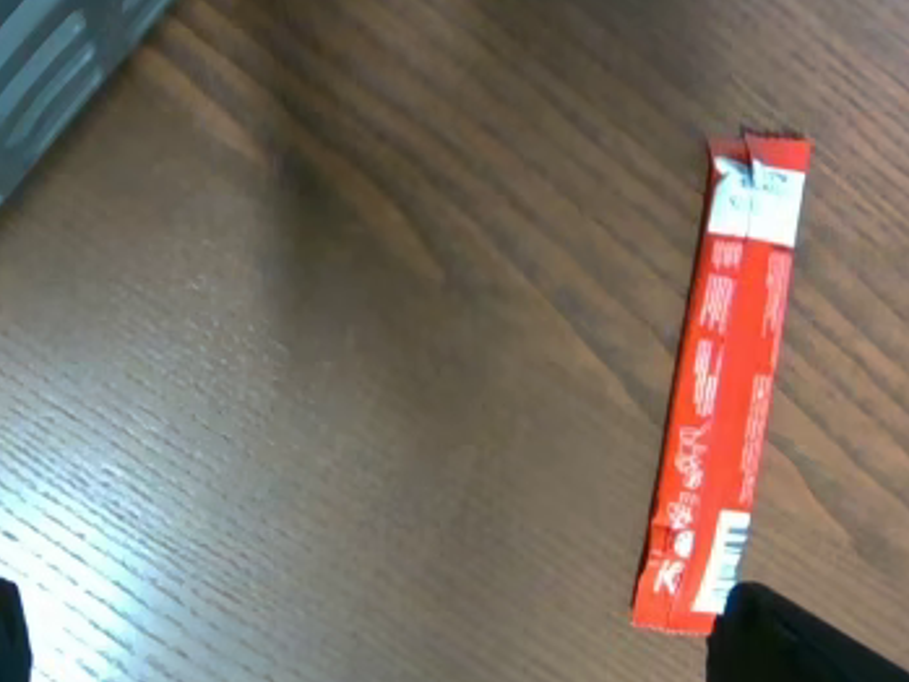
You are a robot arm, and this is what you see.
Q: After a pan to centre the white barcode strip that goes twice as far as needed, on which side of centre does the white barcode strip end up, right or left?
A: Left.
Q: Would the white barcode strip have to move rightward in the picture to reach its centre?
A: No.
